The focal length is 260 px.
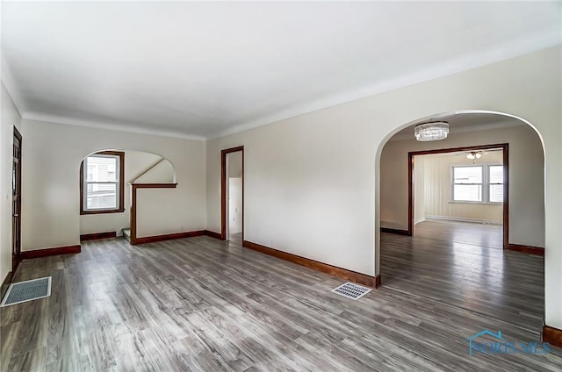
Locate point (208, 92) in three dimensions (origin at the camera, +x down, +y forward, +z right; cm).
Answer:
(-127, 354, -99)

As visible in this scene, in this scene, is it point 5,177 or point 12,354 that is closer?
point 12,354

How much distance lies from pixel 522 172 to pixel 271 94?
536 cm

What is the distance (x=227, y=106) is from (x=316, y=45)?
217cm

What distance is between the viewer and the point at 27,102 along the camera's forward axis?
3.93 metres

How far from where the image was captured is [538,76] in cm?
223

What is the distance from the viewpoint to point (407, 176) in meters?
6.89

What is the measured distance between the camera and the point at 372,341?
86.4 inches

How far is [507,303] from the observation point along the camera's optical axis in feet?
9.57

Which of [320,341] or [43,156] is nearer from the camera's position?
[320,341]

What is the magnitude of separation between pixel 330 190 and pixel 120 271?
340cm

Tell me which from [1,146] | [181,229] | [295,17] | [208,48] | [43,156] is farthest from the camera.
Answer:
[181,229]

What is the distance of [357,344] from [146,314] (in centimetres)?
207

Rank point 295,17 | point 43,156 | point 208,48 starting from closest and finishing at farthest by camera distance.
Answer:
1. point 295,17
2. point 208,48
3. point 43,156

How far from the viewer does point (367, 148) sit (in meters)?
3.38

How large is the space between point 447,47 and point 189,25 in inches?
89.3

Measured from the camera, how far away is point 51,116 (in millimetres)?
4695

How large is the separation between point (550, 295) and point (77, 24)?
4.40 meters

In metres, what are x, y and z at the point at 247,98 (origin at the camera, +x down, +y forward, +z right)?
(-1.28, 3.81, -0.49)

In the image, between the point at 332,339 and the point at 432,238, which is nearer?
the point at 332,339

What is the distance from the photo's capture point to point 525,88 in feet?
7.50

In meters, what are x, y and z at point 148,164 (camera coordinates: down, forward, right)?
(-0.60, 7.21, -3.66)

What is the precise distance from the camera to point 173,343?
2170mm
